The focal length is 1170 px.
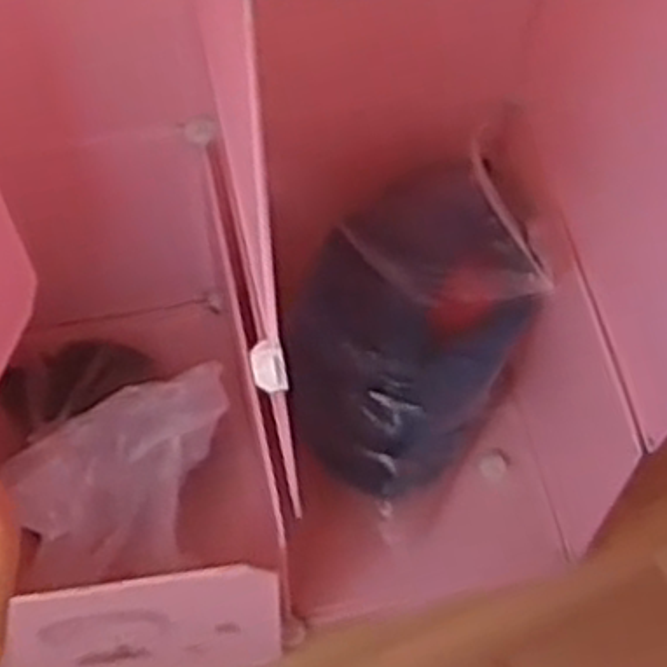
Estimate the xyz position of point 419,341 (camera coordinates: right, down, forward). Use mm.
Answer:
(99, 9, 1329)

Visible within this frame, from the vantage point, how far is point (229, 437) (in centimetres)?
140.1

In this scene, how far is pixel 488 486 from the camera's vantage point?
5.020 feet

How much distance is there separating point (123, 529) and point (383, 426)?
1.045ft

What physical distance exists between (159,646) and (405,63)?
69.1 centimetres

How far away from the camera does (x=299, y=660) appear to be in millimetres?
1383

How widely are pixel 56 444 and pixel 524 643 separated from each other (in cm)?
64.8

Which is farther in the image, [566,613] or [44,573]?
[566,613]

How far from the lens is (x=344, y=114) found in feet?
4.538

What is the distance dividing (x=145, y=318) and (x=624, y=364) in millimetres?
621

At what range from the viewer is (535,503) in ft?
4.937

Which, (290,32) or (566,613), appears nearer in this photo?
(290,32)

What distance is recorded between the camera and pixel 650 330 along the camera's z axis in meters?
1.089

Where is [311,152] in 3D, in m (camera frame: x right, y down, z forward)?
(-0.025, -0.221, 1.452)

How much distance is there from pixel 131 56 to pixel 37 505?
47.5 centimetres

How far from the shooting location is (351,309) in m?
1.355

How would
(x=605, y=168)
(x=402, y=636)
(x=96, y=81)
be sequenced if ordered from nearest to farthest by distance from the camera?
(x=605, y=168), (x=96, y=81), (x=402, y=636)

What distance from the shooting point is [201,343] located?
1.506m

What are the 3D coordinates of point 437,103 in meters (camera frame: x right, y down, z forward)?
(0.118, -0.258, 1.325)

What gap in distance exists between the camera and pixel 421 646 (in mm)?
1444

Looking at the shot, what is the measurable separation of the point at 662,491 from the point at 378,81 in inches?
24.41

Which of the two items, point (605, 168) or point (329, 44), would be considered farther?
point (329, 44)

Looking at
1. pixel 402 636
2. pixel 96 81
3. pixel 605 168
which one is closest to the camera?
pixel 605 168
